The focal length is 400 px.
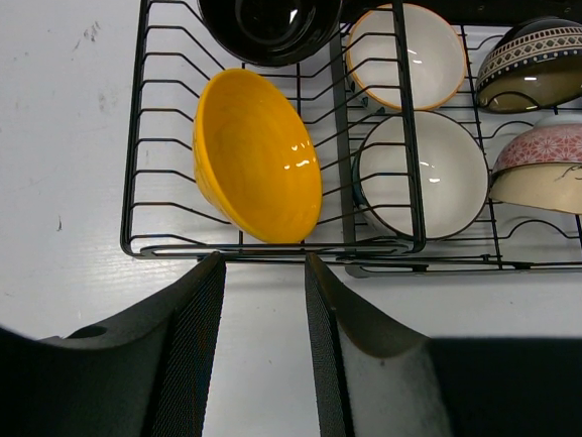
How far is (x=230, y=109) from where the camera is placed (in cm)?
26.8

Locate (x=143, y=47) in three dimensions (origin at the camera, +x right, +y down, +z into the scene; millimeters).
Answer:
(-111, -129, 291)

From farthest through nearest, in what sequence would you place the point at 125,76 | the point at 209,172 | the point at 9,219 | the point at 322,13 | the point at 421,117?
1. the point at 125,76
2. the point at 9,219
3. the point at 421,117
4. the point at 322,13
5. the point at 209,172

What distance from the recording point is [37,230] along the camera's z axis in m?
0.378

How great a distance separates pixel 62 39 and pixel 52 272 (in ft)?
0.842

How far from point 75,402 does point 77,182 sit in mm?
396

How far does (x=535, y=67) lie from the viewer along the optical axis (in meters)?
0.354

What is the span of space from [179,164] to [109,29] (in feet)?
0.590

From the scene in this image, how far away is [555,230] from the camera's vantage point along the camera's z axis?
0.423 metres

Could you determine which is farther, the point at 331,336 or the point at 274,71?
the point at 274,71

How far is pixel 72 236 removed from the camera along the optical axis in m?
0.380

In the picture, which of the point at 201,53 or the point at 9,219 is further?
the point at 201,53

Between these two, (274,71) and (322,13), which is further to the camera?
(274,71)

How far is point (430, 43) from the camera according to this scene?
38.1cm

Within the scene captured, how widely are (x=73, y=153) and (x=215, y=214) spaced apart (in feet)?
0.528

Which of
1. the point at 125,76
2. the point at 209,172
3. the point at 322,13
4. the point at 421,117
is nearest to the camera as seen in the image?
the point at 209,172

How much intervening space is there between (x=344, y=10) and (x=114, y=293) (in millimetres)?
354

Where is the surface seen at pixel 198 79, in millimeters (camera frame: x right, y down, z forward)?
(-102, -153, 428)

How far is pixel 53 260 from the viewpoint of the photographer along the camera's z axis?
1.226 ft

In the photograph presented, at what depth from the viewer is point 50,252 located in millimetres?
375

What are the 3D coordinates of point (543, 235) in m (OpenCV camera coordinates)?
(0.265, 0.018, 0.420)

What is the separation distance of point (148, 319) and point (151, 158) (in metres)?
0.351

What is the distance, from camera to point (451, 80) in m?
0.368
